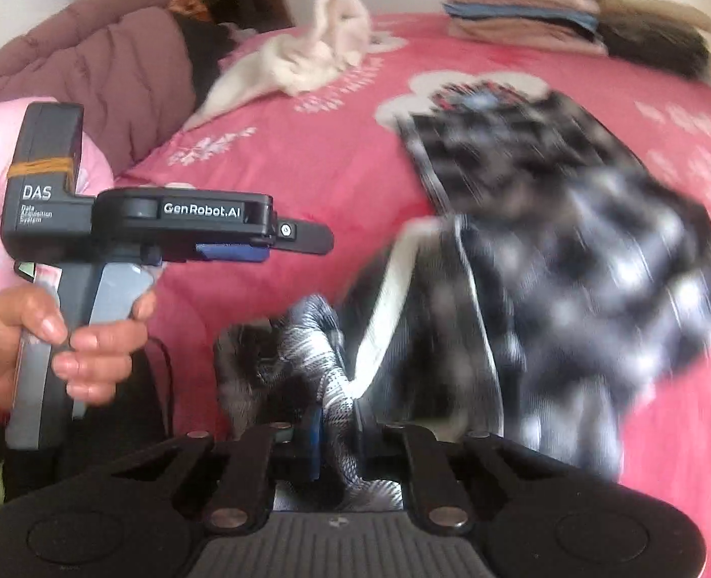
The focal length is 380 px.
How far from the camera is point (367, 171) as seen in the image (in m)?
0.439

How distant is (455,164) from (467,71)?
0.315m

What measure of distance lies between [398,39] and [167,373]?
84.5 centimetres

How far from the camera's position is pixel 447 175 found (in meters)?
0.393

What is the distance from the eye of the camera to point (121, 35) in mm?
519

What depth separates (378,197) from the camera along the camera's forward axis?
16.08 inches

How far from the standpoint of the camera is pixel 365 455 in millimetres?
89

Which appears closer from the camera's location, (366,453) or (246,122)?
(366,453)

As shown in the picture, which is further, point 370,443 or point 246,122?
point 246,122

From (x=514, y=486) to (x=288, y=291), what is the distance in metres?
0.313

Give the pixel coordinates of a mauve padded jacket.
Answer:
(89,63)

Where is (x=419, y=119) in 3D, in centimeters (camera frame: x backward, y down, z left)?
(-47.2, -23.3, -8.8)

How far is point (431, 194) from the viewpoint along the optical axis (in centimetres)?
38.6

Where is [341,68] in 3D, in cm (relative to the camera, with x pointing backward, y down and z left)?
(-65.1, -44.1, 2.3)

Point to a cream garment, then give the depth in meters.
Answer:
(311, 58), 0.603 meters

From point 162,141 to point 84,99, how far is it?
21.7 centimetres

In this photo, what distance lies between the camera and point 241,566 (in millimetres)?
41

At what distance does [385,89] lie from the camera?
57.0 centimetres

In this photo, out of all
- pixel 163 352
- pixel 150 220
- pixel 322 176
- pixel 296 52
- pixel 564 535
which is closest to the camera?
pixel 564 535
